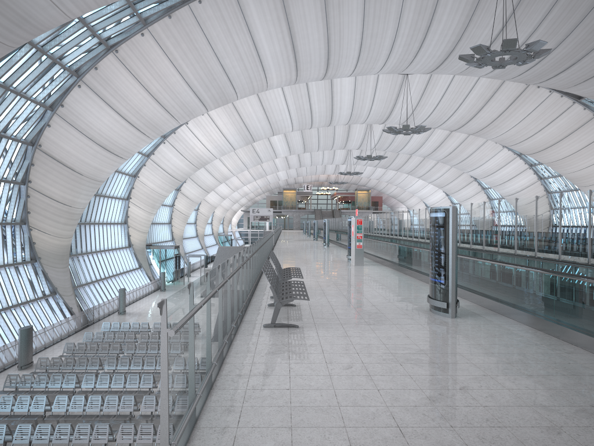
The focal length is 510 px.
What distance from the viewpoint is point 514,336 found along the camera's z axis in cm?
725

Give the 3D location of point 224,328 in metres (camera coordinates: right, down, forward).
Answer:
(-0.97, 1.43, 6.93)

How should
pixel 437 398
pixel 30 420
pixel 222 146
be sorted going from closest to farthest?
pixel 437 398 → pixel 30 420 → pixel 222 146

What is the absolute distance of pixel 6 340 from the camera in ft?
81.9

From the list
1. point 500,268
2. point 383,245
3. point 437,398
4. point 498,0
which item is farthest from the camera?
point 498,0

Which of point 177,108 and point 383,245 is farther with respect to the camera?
point 177,108

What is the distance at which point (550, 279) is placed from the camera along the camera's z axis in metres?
7.58

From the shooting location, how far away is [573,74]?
3267cm

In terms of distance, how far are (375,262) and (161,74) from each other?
16.0 metres

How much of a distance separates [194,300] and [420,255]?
11179 mm

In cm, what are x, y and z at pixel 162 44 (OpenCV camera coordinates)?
(-693, -916, 2642)

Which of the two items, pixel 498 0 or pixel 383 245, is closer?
pixel 383 245

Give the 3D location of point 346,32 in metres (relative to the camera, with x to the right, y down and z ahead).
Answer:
(2.72, -10.58, 28.56)

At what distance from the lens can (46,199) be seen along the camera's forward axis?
29901mm

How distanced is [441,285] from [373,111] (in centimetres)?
4195

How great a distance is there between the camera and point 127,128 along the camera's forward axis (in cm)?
3027

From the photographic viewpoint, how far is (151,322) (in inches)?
1335

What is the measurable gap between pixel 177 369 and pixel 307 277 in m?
11.1

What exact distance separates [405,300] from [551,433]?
6.74 metres

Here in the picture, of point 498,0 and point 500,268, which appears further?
point 498,0

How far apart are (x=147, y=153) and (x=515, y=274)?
40.4 meters

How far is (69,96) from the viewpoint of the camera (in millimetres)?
26762

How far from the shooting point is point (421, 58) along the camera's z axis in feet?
106
